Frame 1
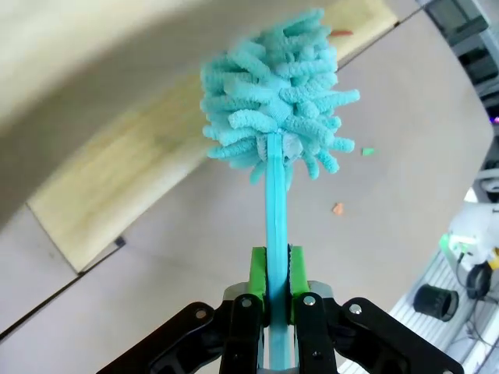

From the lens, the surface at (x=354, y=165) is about 409 mm away.
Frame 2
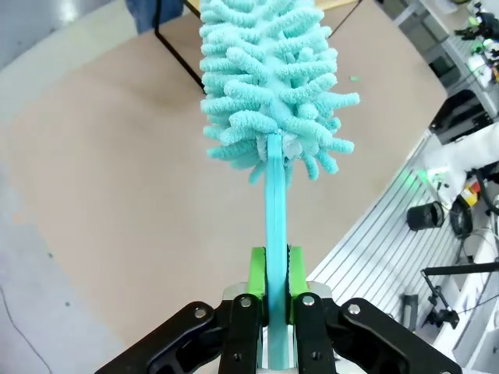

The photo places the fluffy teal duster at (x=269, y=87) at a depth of 128 mm.
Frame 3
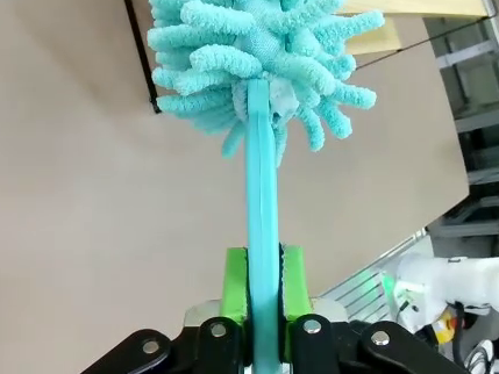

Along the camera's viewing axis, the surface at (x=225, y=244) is 652 mm out.
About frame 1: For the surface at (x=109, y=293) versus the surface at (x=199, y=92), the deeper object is the surface at (x=109, y=293).
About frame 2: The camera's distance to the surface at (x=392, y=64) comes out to 739 mm.
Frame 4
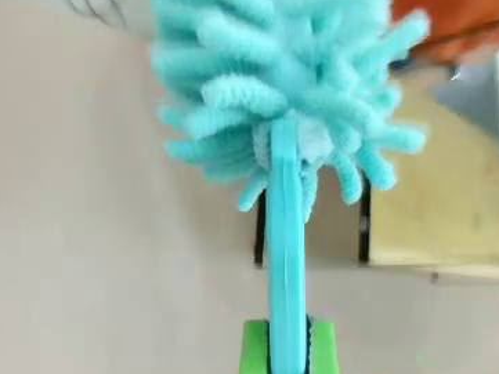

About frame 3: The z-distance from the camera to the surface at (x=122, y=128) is 576 mm.
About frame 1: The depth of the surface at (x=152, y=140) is 181 mm.
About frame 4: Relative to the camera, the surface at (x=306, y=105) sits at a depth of 136 mm.
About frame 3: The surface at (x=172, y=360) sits 100 mm from the camera.
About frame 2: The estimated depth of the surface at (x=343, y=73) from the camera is 654 mm.
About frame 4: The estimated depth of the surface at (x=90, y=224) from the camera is 448 mm.
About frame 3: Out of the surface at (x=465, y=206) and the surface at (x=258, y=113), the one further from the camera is the surface at (x=465, y=206).
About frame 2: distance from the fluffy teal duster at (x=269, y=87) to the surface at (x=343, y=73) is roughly 626 mm
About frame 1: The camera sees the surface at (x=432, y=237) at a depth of 452 mm.
